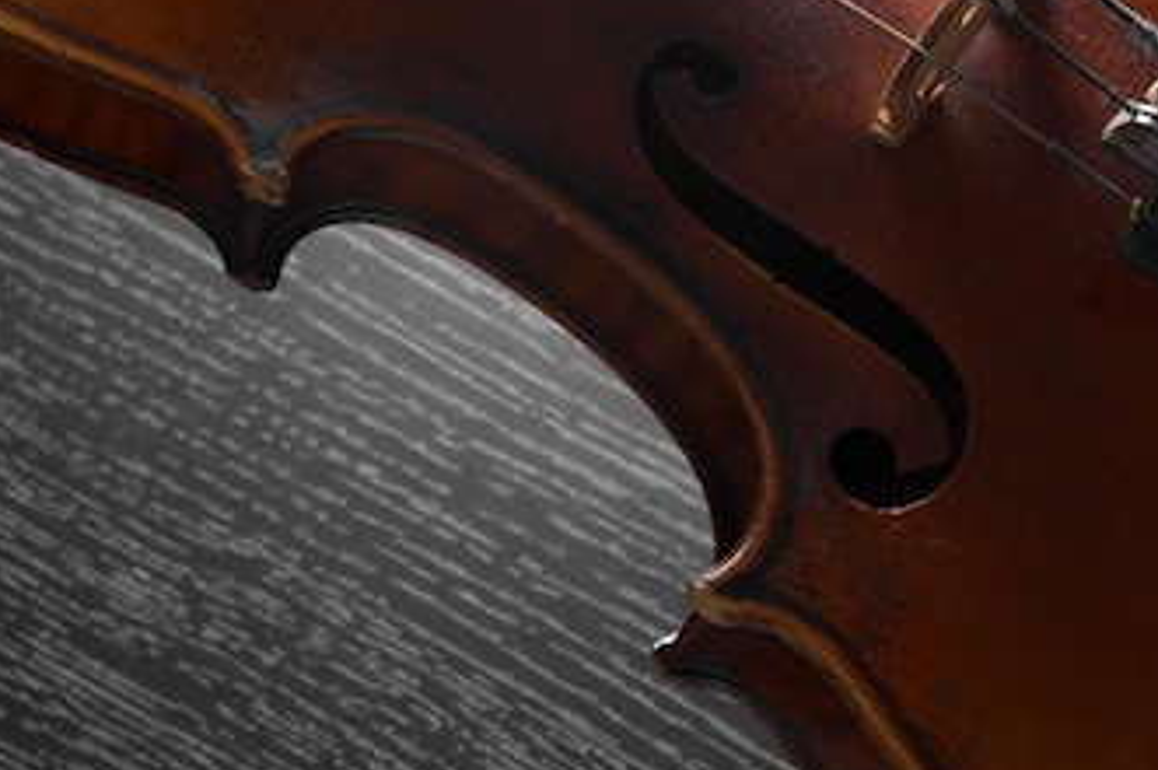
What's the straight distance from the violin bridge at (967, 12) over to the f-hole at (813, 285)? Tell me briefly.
Best guess: 4.1 centimeters.
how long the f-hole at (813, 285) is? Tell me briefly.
Roughly 6.6 centimeters at its longest.
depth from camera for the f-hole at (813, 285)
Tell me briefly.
Depth: 40.8 centimeters.
